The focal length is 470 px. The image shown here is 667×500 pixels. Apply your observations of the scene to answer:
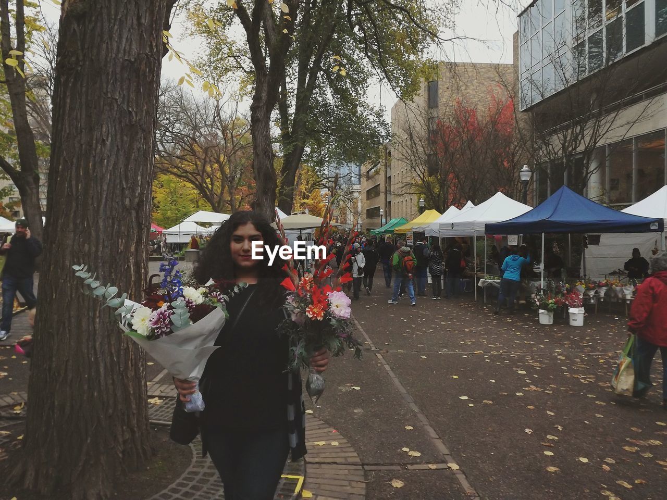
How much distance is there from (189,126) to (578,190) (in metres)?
21.1

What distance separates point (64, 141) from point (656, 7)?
61.8 ft

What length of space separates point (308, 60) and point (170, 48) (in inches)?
492

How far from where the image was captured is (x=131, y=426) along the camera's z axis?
3383mm

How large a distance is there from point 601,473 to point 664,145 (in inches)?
662

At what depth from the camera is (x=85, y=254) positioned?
10.4 ft

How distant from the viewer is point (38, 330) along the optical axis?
325 cm

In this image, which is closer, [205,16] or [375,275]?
[205,16]

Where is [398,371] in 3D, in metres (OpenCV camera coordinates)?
(0.93, 1.75, 6.71)

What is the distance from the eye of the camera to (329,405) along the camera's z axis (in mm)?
5328

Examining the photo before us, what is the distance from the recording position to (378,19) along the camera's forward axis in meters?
14.0

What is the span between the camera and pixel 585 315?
11750mm

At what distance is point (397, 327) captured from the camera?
10.1 metres

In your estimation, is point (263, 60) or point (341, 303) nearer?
point (341, 303)

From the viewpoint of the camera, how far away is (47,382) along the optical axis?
3191 millimetres

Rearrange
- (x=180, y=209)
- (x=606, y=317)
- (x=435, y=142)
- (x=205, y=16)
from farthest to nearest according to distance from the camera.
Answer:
(x=180, y=209) → (x=435, y=142) → (x=205, y=16) → (x=606, y=317)

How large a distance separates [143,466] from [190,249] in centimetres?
2340

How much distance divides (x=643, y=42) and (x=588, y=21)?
1.91 metres

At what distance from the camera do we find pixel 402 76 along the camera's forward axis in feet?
55.8

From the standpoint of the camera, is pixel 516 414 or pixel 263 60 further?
pixel 263 60

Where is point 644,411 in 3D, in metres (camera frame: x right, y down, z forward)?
(3.54, 1.84, 5.31)

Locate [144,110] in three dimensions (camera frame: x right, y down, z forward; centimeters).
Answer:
(-137, -101, 338)

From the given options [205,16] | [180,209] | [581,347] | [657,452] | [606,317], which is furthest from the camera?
[180,209]
